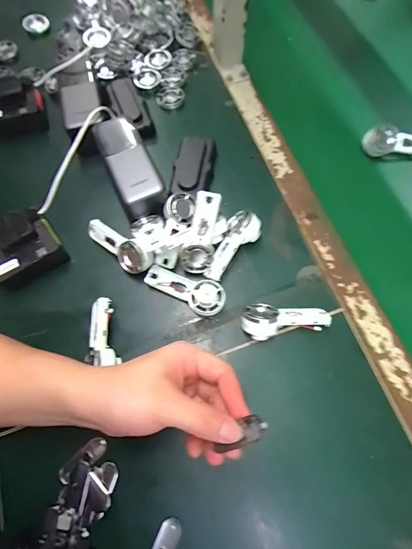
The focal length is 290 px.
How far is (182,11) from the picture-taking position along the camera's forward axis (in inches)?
20.73

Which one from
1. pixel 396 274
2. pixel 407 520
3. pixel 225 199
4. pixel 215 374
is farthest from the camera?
pixel 396 274

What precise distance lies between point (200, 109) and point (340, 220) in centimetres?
26.8

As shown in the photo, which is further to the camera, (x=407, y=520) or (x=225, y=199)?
(x=225, y=199)

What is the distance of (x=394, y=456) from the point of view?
289 mm

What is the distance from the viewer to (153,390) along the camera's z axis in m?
0.226

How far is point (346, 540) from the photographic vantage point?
271 millimetres

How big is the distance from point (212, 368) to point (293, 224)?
22.3 cm

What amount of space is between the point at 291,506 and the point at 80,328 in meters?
0.287

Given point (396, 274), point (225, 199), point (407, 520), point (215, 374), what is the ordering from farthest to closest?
point (396, 274) → point (225, 199) → point (407, 520) → point (215, 374)

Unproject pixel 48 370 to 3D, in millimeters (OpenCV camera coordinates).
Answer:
(-134, 82, 252)

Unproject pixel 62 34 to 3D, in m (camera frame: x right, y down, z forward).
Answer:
(-0.248, -0.413, 0.508)

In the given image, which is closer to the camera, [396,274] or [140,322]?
[140,322]

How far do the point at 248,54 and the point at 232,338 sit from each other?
0.447 metres

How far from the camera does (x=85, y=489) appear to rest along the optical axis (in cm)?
28.6

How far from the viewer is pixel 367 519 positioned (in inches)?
10.82

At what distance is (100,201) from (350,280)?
0.350 m

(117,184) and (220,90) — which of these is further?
(220,90)

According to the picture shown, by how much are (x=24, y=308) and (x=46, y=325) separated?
0.035 meters

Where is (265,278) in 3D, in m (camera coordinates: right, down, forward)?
(0.072, 0.005, 0.358)

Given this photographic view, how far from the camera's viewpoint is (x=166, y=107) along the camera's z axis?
1.475ft

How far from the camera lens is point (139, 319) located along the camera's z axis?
344mm

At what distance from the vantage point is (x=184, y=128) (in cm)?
44.0
